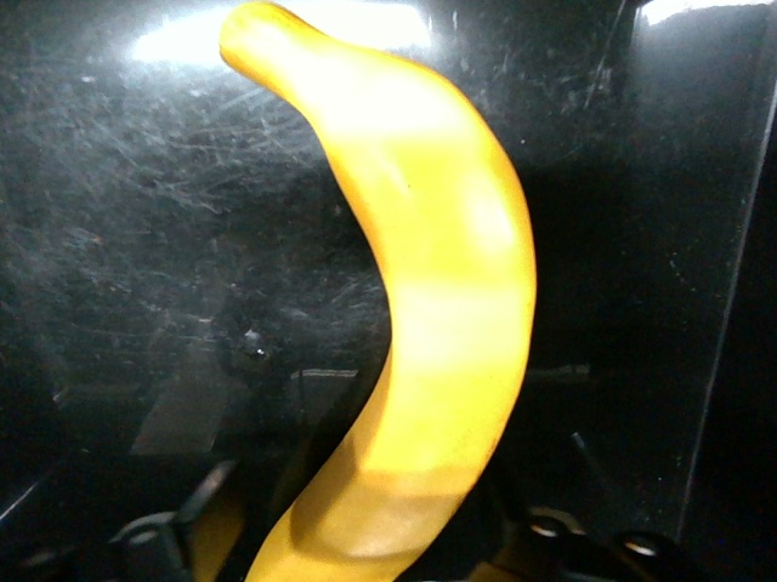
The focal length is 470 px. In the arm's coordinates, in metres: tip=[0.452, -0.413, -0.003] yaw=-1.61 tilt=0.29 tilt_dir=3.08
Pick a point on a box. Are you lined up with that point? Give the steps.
Box: at (123, 243)
Going straight down, the gripper lands at: (363, 470)
Error right in the picture ≈ -0.066 m
Error up in the picture ≈ 0.084 m
Picture right, in the arm's axes = (cos(yaw), sin(yaw)) = (cos(-1.61), sin(-1.61)) = (-0.039, -0.999)
Picture up, in the arm's axes = (-sin(yaw), cos(yaw)) = (0.999, -0.039)
Move = error right × picture right + error up × picture up = -0.066 × (-0.039, -0.999) + 0.084 × (0.999, -0.039) = (0.086, 0.063) m
New position = tip + move = (0.452, -0.413) + (0.086, 0.063) = (0.538, -0.350) m
Distance to move = √(0.086² + 0.063²) = 0.107 m
Lined up (within 0.02 m)? 0.107 ≥ 0.02, so no
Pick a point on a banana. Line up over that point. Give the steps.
Banana: at (425, 327)
Going straight down, the gripper lands at: (363, 470)
Error right in the picture ≈ 0.019 m
Error up in the picture ≈ 0.072 m
Picture right, in the arm's axes = (cos(yaw), sin(yaw)) = (cos(-1.61), sin(-1.61)) = (-0.039, -0.999)
Picture up, in the arm's axes = (-sin(yaw), cos(yaw)) = (0.999, -0.039)
Move = error right × picture right + error up × picture up = 0.019 × (-0.039, -0.999) + 0.072 × (0.999, -0.039) = (0.071, -0.022) m
New position = tip + move = (0.452, -0.413) + (0.071, -0.022) = (0.523, -0.435) m
Distance to move = √(0.071² + (-0.022)²) = 0.074 m
Lined up already (within 0.02 m)? 0.074 ≥ 0.02, so no
